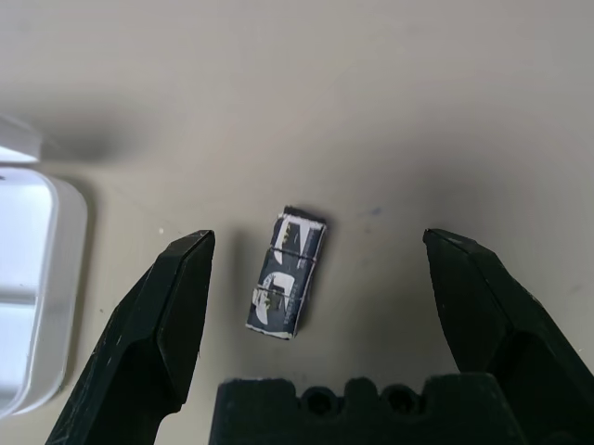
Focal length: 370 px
* **distance camera to the point at (331, 325):** 0.130 meters
* **depth reading for the point at (179, 363):** 0.085 meters
* **the point at (522, 22) depth estimate:** 0.146 meters
* **depth reading for the point at (342, 30):** 0.153 meters
* **farthest of the point at (351, 52) and the point at (349, 374):** the point at (351, 52)
* **camera depth of the point at (407, 207):** 0.135 meters
* **estimated 3D distance, the point at (179, 363) to the point at (331, 325):** 0.060 meters
